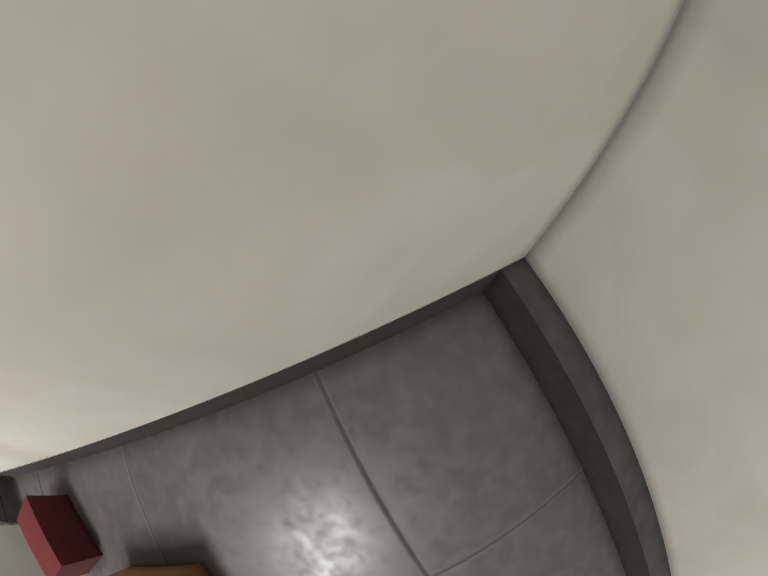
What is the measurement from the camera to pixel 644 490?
369 mm

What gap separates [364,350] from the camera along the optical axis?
0.634m

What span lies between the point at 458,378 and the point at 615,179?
0.507 meters

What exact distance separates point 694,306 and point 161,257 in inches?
25.01

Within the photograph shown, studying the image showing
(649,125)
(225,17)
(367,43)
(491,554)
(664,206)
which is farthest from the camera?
(491,554)

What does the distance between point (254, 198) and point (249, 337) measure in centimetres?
21.1

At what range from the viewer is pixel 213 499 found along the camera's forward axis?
450 millimetres

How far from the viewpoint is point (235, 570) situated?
0.370m

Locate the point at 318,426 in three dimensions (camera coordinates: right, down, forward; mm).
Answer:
(-137, 290, 554)

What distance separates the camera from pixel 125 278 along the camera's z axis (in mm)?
151

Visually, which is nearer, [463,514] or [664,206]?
[664,206]

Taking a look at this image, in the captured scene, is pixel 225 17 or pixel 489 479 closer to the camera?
pixel 225 17

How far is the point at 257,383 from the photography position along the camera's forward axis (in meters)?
0.492

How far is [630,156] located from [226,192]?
502 mm

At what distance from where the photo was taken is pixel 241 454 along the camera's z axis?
0.508m

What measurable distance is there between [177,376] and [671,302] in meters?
0.744

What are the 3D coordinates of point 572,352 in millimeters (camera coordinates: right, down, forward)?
(406, 139, 527)

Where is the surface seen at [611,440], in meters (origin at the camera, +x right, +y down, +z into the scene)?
(0.496, 0.333, 0.436)

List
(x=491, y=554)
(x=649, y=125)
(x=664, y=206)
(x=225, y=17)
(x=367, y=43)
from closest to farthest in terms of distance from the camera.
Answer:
(x=225, y=17)
(x=367, y=43)
(x=649, y=125)
(x=664, y=206)
(x=491, y=554)

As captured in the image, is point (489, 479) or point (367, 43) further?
point (489, 479)

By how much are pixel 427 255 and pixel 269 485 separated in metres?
0.559

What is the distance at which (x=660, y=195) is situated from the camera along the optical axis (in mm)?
270

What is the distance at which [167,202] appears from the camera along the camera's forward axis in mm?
132
